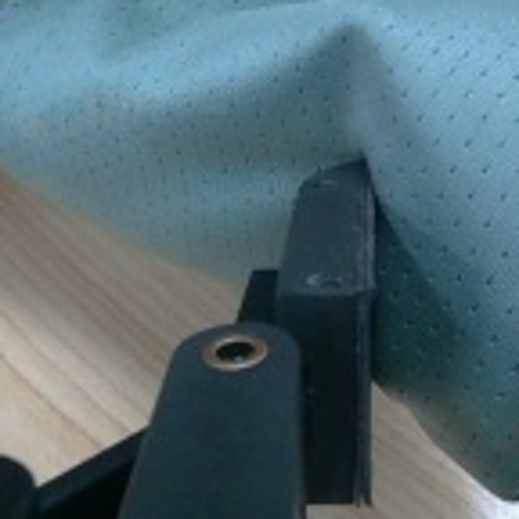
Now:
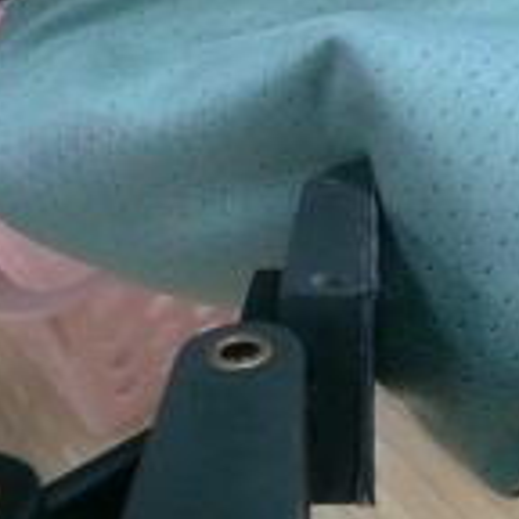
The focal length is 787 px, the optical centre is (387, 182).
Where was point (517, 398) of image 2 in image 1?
moved
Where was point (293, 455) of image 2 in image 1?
on the gripper
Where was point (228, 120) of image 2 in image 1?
moved
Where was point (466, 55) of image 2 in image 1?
moved
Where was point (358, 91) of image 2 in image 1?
moved
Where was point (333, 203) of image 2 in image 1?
on the gripper
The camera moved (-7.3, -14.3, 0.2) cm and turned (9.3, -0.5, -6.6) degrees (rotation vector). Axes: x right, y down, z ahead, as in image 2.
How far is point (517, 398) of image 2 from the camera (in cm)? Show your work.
Same point in image 1: it moved, so can't triangulate
Estimated depth ≈ 8.3 cm
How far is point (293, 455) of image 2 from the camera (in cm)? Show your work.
Same point in image 1: it moves with the camera, so can't triangulate
Estimated depth ≈ 5.6 cm
